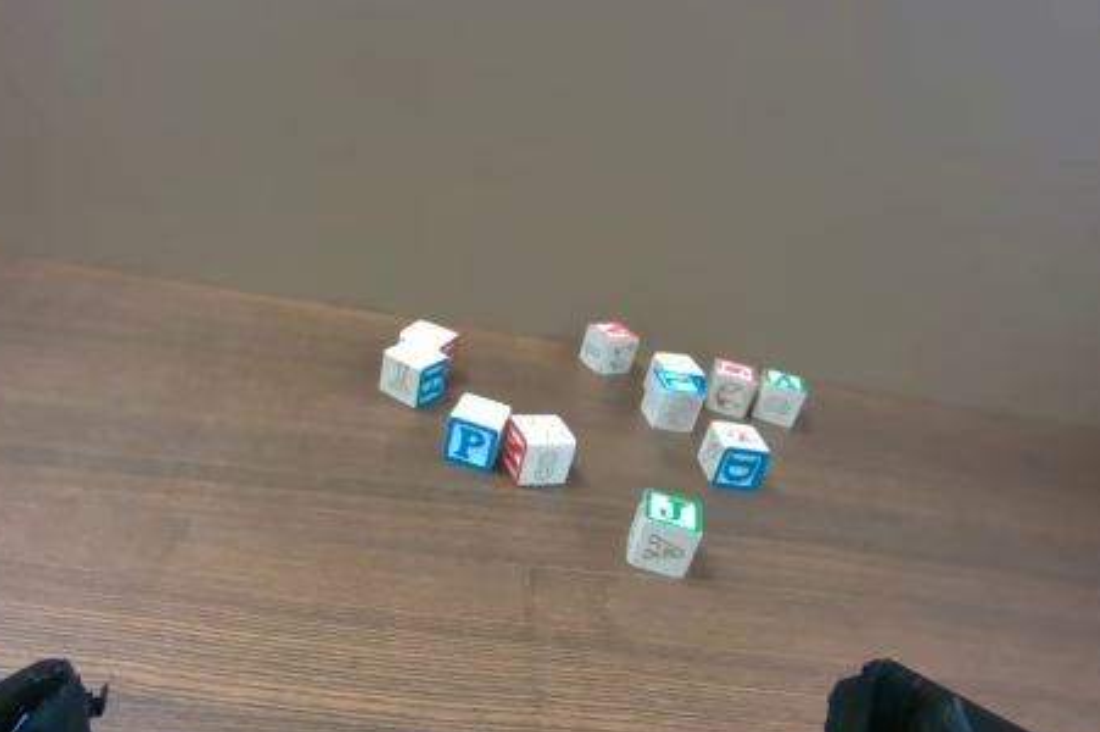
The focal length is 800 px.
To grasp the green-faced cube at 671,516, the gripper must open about 3.4 cm.
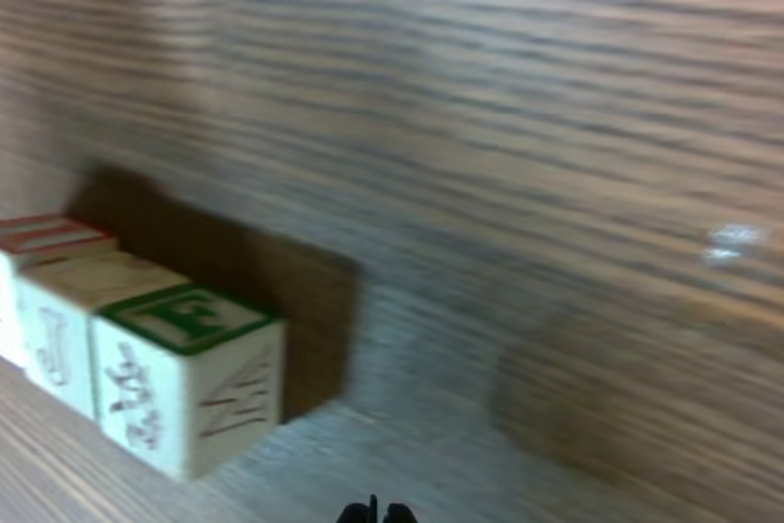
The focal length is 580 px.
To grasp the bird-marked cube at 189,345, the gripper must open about 4.0 cm.
